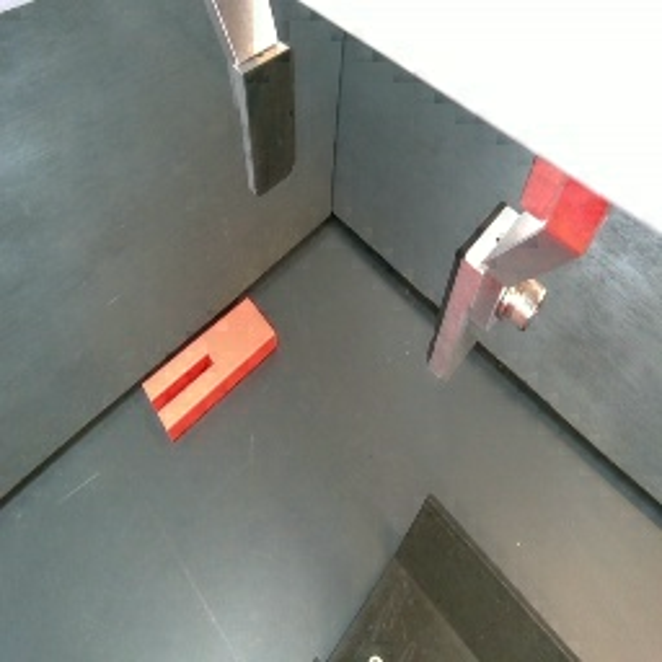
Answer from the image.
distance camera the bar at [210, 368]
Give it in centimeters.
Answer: Approximately 31.8 centimeters.
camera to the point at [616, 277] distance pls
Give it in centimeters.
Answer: Somewhere near 29.1 centimeters.
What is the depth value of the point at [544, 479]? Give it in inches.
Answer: The depth is 11.6 inches.
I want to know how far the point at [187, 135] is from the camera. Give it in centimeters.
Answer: Approximately 33.0 centimeters.
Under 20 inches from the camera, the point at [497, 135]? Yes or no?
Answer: yes
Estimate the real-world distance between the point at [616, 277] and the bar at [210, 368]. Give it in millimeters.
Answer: It comes to 307 millimeters.
